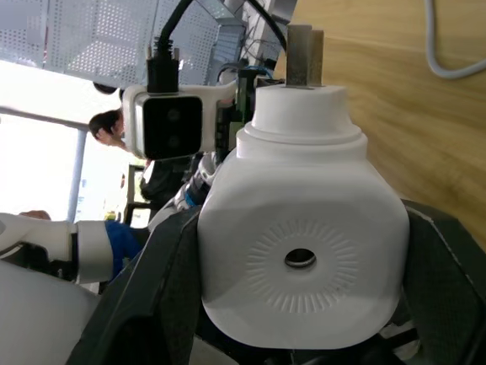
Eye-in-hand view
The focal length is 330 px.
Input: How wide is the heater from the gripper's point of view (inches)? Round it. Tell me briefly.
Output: Maybe 2 in.
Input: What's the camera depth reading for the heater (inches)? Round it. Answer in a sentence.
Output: The heater sits about 4 in away.
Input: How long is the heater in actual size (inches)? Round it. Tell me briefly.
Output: Estimated 4 in.
